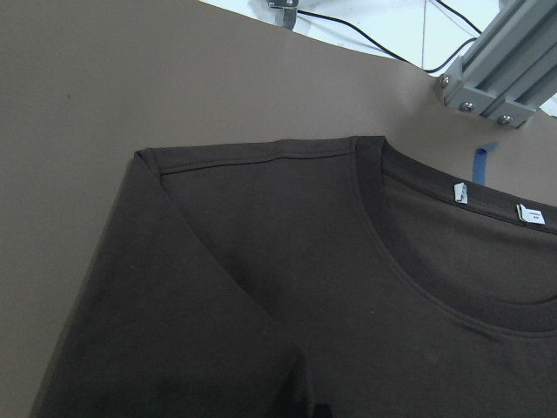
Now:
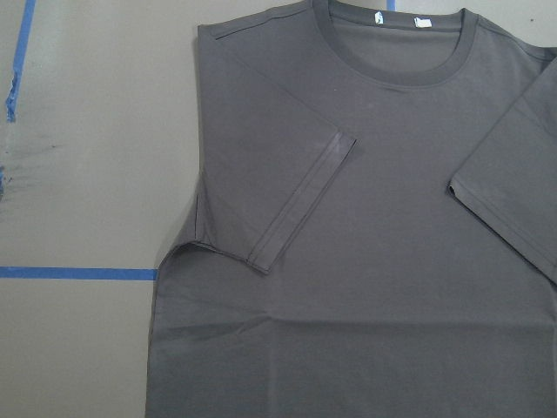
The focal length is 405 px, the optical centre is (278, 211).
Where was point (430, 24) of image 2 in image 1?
[542, 220]
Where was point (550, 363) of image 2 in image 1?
out of view
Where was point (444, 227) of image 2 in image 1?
out of view
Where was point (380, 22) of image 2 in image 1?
[463, 200]
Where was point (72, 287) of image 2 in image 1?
out of view
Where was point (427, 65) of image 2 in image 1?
[536, 292]
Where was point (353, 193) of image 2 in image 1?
out of view
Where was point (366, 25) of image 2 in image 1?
[439, 201]
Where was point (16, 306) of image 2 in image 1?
out of view
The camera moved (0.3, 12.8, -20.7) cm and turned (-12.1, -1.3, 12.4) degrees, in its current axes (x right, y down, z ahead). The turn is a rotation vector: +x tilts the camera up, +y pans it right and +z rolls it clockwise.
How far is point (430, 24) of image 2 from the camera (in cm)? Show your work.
In image 1: (542, 220)
Lens distortion: small
With the camera's turn undone = (542, 220) rotated by (12.1, 1.3, -12.4) degrees = (550, 72)
Shift in x = 550 − 430 = 120 px
Pixels from centre = 550 − 278 = 272 px
Depth = (focal length × move right − pixels from centre × move ahead) ÷ shift = (405 × 0.3 − 272 × (-20.7)) ÷ 120 = (121.5 − (-5630.4)) ÷ 120 = 5751.9 ÷ 120 = 47.9 cm
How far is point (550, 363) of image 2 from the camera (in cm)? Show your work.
In image 1: out of view, so can't triangulate
Depth ≈ 39.1 cm
